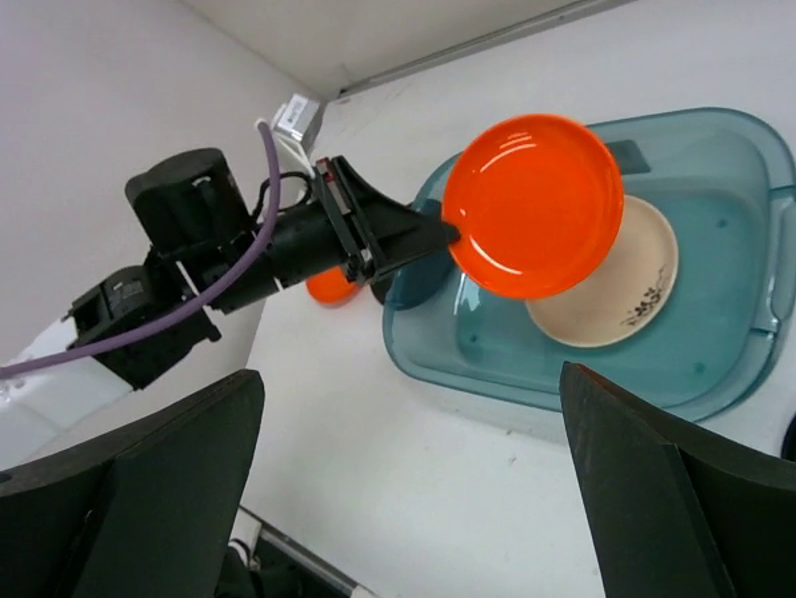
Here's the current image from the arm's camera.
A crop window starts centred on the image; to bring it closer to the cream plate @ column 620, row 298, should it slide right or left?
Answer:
right
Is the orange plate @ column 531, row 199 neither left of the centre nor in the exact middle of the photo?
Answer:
yes
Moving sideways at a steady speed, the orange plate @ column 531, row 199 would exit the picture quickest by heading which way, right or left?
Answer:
right
